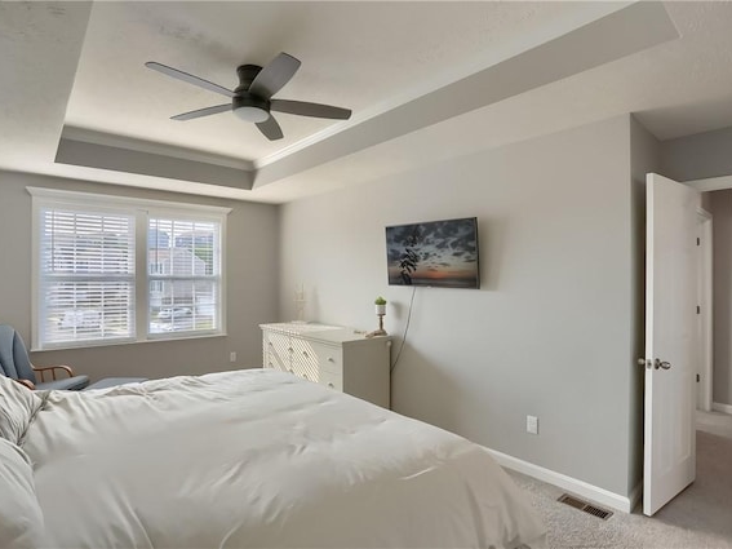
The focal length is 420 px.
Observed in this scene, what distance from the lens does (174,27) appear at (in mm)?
2156

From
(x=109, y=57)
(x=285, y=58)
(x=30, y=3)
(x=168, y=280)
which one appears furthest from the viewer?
(x=168, y=280)

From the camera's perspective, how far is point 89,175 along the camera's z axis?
13.1 ft

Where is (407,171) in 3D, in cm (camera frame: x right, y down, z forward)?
(38, -95, 388)

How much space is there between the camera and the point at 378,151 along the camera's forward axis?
3.37m

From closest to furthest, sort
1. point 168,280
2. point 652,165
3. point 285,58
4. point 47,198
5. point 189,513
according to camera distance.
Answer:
point 189,513 → point 285,58 → point 652,165 → point 47,198 → point 168,280

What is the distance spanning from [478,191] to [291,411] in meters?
2.24

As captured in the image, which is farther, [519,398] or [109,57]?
[519,398]

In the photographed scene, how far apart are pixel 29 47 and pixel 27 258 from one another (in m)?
2.92

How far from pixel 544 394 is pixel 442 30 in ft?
7.85

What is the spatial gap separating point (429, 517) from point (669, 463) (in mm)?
2170

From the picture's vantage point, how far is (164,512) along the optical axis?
1.15 meters

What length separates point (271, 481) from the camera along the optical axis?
132cm

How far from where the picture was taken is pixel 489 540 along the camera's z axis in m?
1.42

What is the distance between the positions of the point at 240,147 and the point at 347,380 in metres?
2.50

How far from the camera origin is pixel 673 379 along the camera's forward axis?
8.90ft

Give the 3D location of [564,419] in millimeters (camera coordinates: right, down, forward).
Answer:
(1328, 967, 2847)

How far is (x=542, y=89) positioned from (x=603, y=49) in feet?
1.07

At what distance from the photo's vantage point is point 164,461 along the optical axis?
143cm

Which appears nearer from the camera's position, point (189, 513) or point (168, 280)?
point (189, 513)

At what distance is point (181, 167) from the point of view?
4.23 meters

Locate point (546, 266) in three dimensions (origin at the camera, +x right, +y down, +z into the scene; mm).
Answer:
(1248, -54, 2941)
